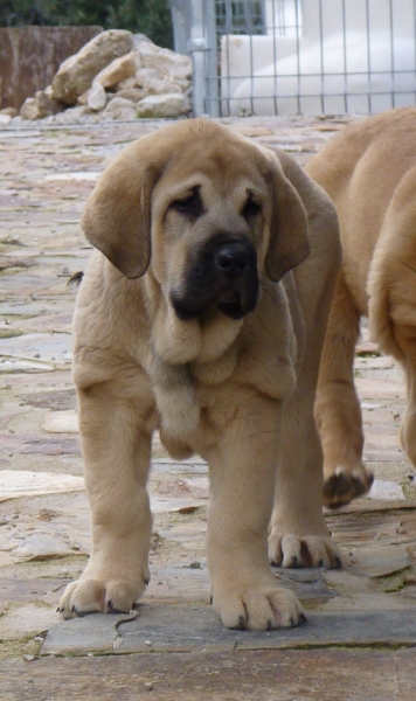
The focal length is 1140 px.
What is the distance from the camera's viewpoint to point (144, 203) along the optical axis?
2.88 metres

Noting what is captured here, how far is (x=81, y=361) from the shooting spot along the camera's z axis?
9.46 ft

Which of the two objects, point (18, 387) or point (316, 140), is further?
point (316, 140)

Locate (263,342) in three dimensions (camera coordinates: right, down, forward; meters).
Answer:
(0.14, -0.02, 2.93)

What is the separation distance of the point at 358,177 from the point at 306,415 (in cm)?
128

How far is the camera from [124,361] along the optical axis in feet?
9.41

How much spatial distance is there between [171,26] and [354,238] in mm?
20158

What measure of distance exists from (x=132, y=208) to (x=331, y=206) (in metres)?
0.95

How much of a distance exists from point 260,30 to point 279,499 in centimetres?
1156

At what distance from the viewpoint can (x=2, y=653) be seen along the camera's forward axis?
2.57 m

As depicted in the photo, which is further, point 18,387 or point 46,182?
point 46,182

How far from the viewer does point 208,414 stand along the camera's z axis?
2.86 m

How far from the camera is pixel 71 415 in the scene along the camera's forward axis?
463cm

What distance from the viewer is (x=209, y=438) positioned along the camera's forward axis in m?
2.89

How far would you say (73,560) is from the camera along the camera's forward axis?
321 cm

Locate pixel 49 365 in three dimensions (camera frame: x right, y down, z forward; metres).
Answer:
(-0.74, 0.07, 5.35)

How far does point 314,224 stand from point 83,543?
1.19 meters

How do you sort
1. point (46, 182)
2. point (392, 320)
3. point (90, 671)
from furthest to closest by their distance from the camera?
point (46, 182)
point (392, 320)
point (90, 671)

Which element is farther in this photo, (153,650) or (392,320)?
(392,320)

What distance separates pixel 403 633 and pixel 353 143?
2.43m

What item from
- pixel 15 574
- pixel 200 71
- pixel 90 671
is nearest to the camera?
pixel 90 671

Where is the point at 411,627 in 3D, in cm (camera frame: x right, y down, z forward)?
(48, 65, 267)

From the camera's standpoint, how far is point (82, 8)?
23859 mm
